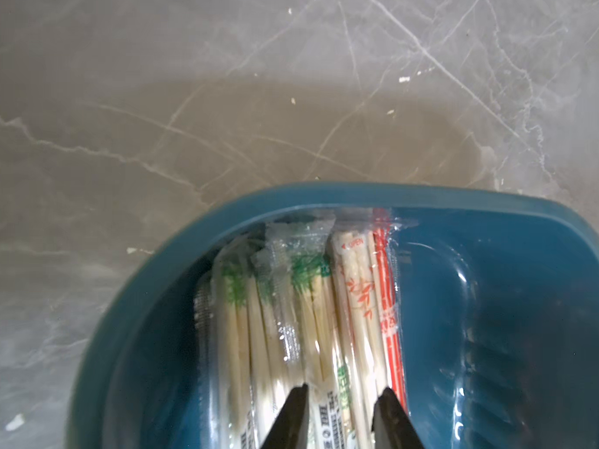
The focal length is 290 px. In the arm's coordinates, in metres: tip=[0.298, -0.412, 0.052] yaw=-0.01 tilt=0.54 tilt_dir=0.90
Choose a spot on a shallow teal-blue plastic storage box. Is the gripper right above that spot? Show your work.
Shallow teal-blue plastic storage box: at (512, 314)
Spot straight below the gripper: (325, 386)
Error right in the picture ≈ 0.092 m
Error up in the picture ≈ 0.015 m
Picture right, in the arm's axes = (cos(yaw), sin(yaw)) = (cos(-0.01), sin(-0.01)) = (1.000, -0.010)
Picture up, in the arm's axes = (-sin(yaw), cos(yaw)) = (0.010, 1.000)
Move = error right × picture right + error up × picture up = 0.092 × (1.000, -0.010) + 0.015 × (0.010, 1.000) = (0.092, 0.014) m
Target = tip + move = (0.298, -0.412) + (0.092, 0.014) = (0.390, -0.398) m
Length of the move = √(0.092² + 0.014²) = 0.093 m
Lined up (within 0.02 m)? 0.093 ≥ 0.02, so no
